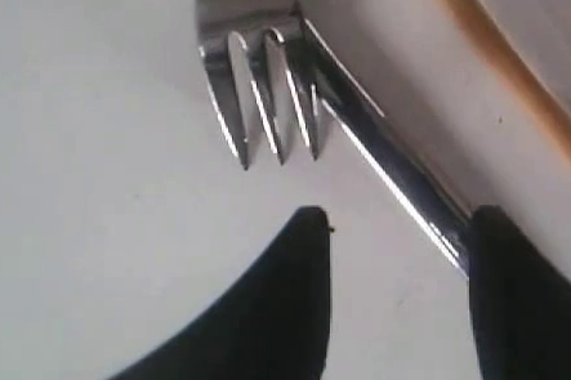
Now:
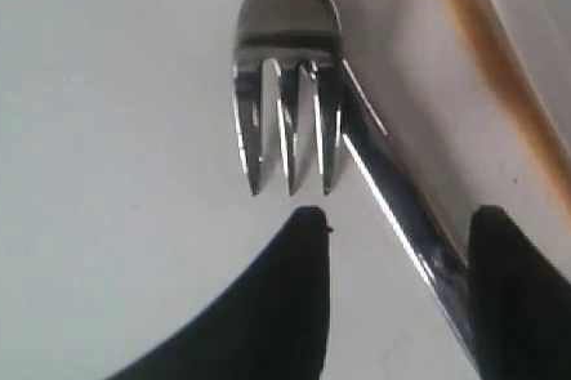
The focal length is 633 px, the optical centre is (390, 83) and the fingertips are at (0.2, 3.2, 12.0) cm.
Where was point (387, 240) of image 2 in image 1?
[384, 198]
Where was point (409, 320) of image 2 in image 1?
[418, 273]
